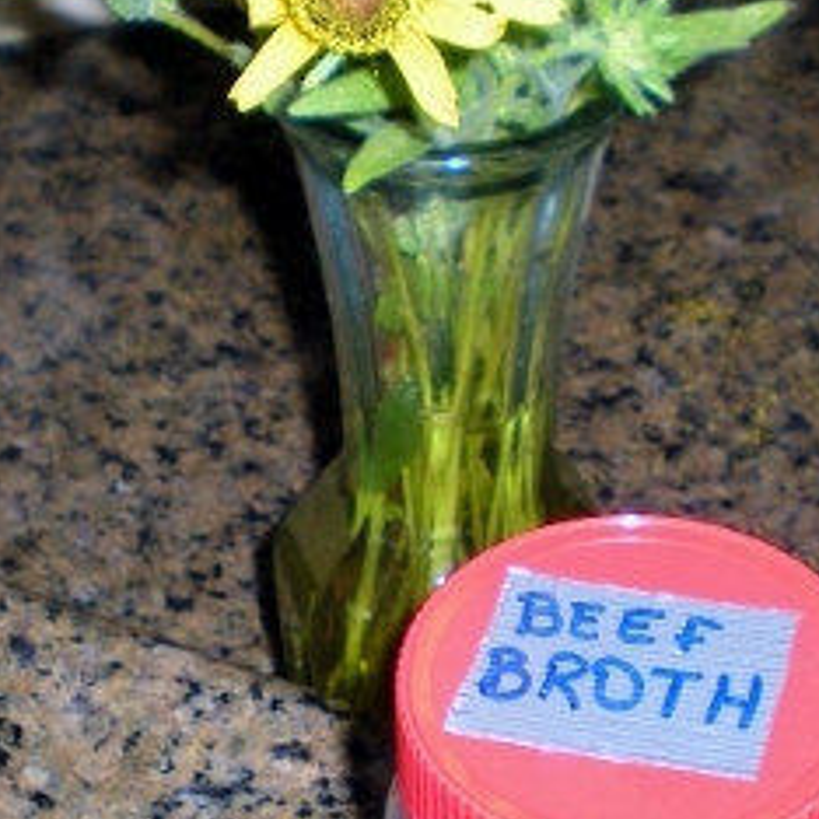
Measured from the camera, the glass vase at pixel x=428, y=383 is 82.4 centimetres away.
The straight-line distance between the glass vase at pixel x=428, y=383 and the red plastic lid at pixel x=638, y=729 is 14.5 centimetres.
